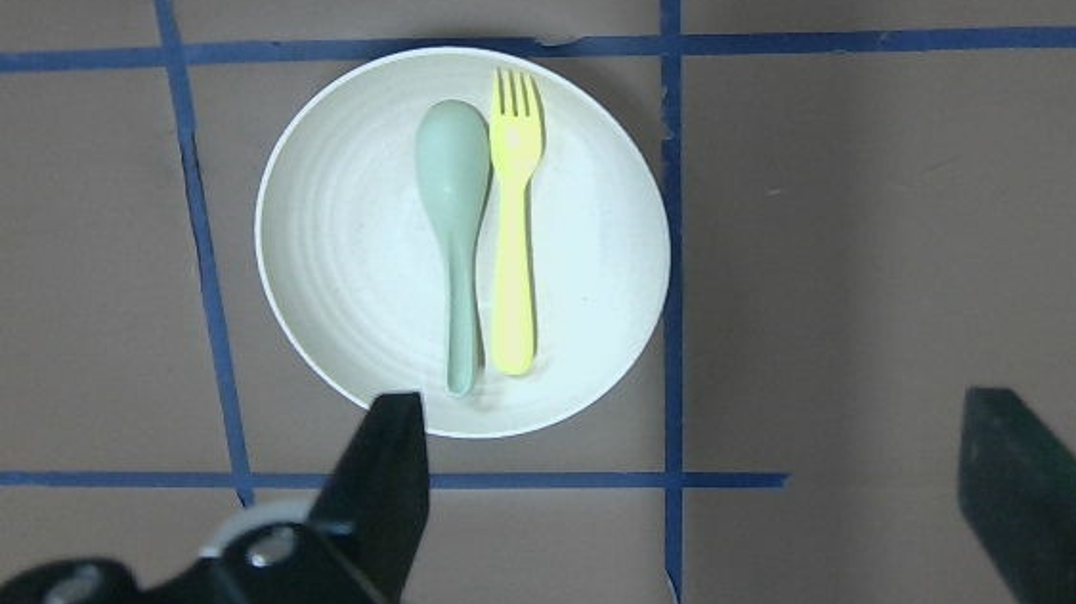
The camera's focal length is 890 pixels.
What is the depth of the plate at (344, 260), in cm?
42.6
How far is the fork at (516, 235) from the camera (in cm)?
45.7
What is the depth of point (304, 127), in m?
0.426
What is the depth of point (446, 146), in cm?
42.6
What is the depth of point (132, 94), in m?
0.435
